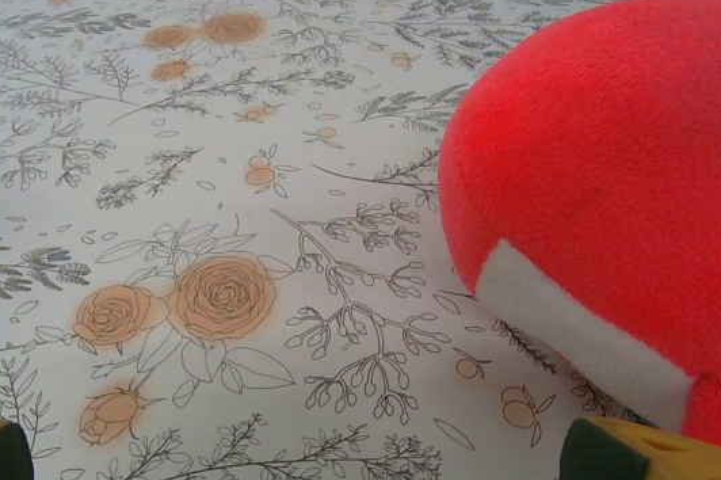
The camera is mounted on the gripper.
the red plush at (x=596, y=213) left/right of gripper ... right
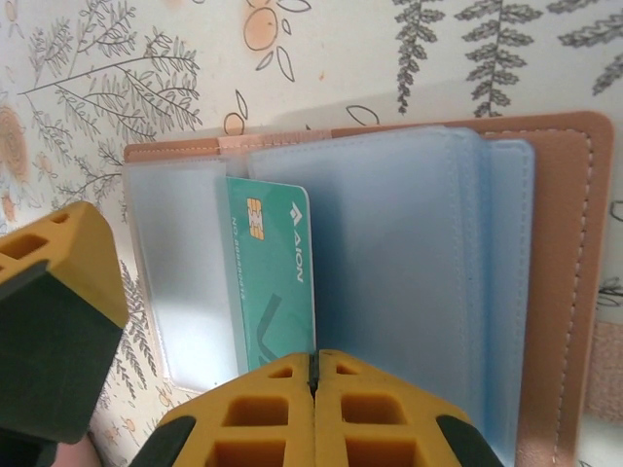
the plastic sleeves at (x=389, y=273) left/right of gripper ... right
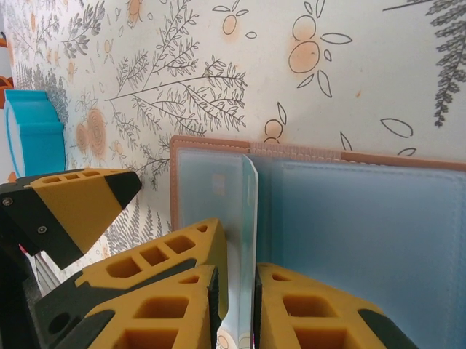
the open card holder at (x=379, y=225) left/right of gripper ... right
